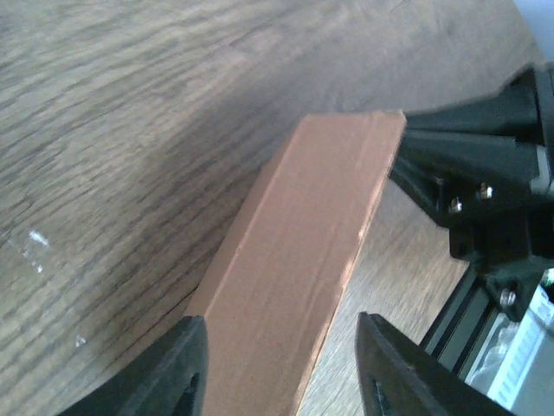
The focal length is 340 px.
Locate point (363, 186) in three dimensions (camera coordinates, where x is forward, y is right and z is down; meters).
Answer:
(0.141, 0.034, -0.010)

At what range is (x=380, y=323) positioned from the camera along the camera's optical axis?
83 mm

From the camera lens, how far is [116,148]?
21.6 centimetres

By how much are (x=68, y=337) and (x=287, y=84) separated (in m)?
0.24

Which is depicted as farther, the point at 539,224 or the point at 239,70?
the point at 239,70

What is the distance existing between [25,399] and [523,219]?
27.1 cm

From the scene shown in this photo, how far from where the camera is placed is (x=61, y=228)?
0.20 metres

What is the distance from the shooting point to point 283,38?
0.937 feet

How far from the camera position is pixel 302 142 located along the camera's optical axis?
0.17m

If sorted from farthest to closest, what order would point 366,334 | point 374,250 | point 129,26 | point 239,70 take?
point 374,250, point 239,70, point 129,26, point 366,334

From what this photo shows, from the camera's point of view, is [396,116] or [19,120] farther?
[19,120]

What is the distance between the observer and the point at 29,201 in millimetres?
192

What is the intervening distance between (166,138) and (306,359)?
0.18 metres

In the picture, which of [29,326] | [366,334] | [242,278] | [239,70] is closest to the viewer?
[366,334]

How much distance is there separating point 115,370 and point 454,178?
221mm

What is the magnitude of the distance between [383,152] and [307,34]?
0.20 m

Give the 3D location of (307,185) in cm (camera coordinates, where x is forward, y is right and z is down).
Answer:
(15.2, 1.2, -1.1)

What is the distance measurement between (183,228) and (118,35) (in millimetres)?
137

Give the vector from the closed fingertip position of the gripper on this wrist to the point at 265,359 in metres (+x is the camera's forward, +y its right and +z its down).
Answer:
(0.028, -0.006, 0.019)

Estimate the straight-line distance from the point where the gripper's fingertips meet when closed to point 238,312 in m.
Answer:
0.04

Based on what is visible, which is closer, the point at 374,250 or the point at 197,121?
the point at 197,121

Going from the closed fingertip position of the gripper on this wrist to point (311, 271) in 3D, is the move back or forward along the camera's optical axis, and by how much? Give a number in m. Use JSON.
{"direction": "forward", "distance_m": 0.037}

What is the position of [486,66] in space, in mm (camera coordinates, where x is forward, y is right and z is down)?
(415, 255, -179)

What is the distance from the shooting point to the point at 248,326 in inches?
5.15

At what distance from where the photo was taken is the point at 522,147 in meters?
0.15

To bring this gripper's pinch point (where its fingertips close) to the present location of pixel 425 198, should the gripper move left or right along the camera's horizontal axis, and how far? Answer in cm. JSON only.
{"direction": "right", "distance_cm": 7.9}

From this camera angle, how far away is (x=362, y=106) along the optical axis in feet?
1.03
